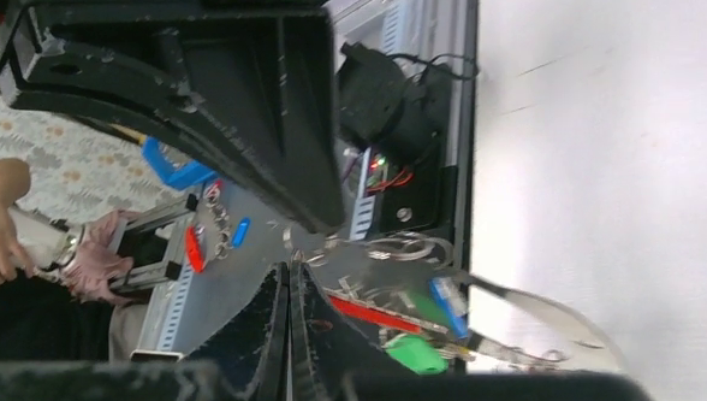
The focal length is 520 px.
Query: Tell me the distance between point (172, 330) and point (117, 151). Give it in mm. No need to be exact.
Result: 1928 millimeters
Query: Which lies at the greater depth: point (696, 167) or point (172, 330)?
Result: point (172, 330)
Query: Tell me which of point (666, 278) and point (242, 24) sits nearer to the lens.
Result: point (242, 24)
Query: What's the distance to point (112, 248) from the camera position in mm? No need to be exact.
Result: 982 millimeters
Query: Calculate the distance from point (696, 167) to point (666, 278). Give it in mm. No need to be exact.
Result: 80 millimeters
Query: Point (434, 21) closer than point (117, 151)?
Result: yes
Query: distance from point (112, 248) to point (242, 24) in mm? No need to be exact.
Result: 941 millimeters
